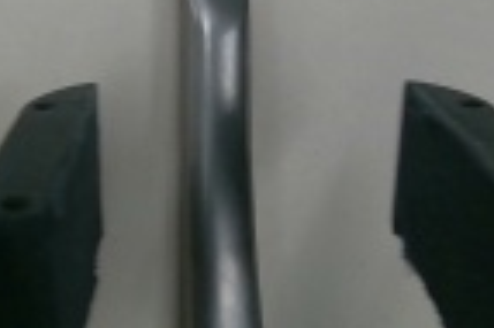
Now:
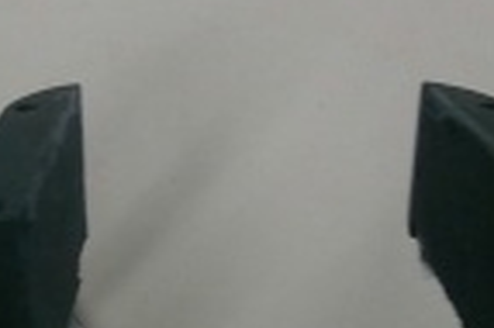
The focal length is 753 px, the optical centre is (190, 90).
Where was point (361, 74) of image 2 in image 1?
out of view
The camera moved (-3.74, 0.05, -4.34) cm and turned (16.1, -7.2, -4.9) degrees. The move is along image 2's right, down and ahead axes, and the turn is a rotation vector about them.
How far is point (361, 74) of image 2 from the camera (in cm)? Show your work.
Same point in image 1: out of view, so can't triangulate
Depth by eye: about 17.5 cm
